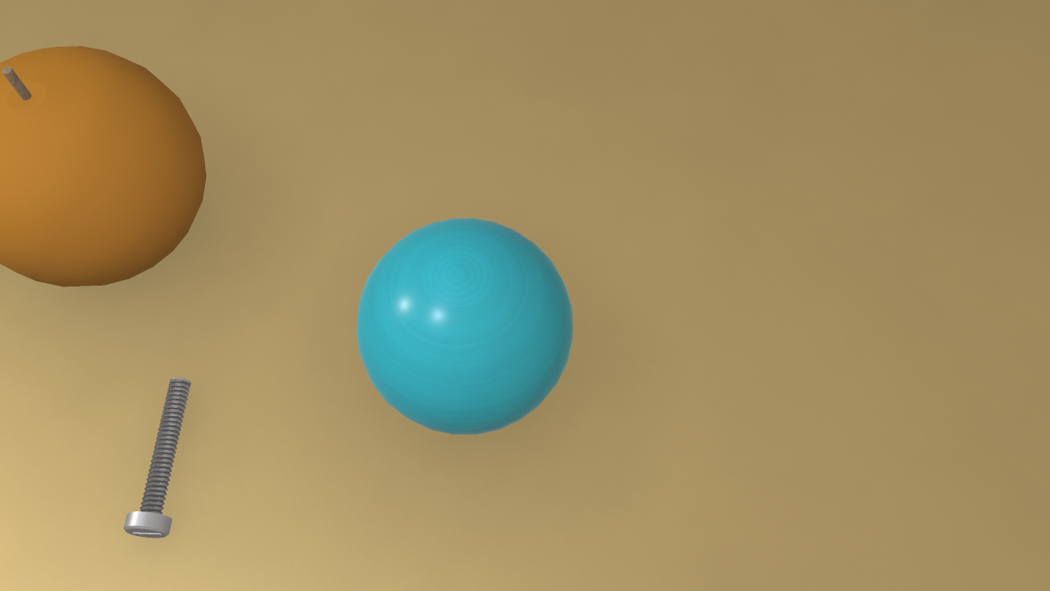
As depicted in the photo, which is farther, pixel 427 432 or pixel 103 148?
pixel 427 432

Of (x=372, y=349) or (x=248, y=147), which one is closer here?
(x=372, y=349)

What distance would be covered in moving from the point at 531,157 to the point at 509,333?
10.1cm

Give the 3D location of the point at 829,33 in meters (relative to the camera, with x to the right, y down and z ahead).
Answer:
(0.107, -0.092, 0.330)

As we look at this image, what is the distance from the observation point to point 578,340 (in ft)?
0.906

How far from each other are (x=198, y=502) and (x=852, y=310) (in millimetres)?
195

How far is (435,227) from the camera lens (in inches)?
9.29

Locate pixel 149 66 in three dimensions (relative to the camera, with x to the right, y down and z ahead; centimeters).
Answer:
(-13.1, -8.0, 32.7)

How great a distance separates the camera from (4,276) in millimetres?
289

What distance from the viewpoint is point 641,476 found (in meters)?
0.257

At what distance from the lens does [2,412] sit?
26.8cm

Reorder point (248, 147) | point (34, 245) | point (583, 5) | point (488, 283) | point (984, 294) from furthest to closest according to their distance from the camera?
point (583, 5), point (248, 147), point (984, 294), point (34, 245), point (488, 283)

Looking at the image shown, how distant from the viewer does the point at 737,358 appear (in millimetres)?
273

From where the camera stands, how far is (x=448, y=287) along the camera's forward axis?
22.1 centimetres

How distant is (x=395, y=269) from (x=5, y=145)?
10.5 cm

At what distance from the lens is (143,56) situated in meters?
0.329

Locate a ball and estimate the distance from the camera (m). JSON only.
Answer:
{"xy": [464, 326], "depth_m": 0.219}

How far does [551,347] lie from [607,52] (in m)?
0.140
